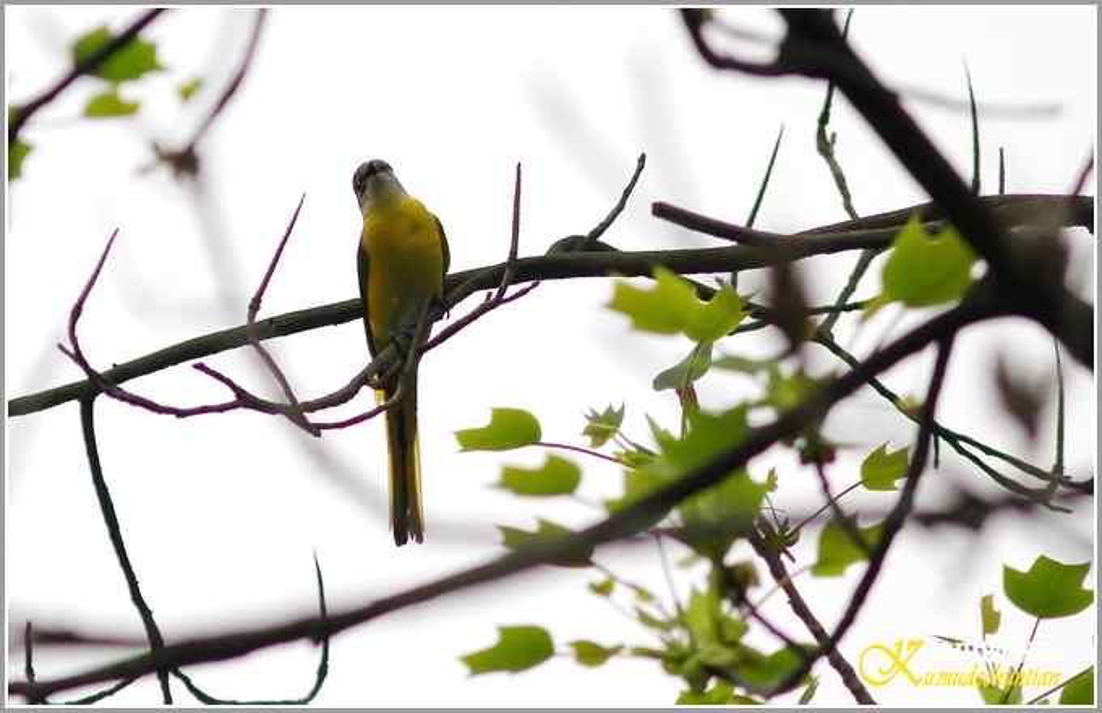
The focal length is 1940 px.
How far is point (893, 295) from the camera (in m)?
0.40
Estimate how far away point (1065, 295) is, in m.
0.38
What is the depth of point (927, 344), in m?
0.39
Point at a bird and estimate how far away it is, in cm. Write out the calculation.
Position in the image: (394, 308)
Endpoints: (384, 162), (407, 538)
Span in pixels = √((407 - 384)² + (538 - 162)²) = 377 px
True span ≈ 18.0 cm
Distance = focal length · true span / span in pixels = 1940 · 18.0 / 377 = 92.6 cm
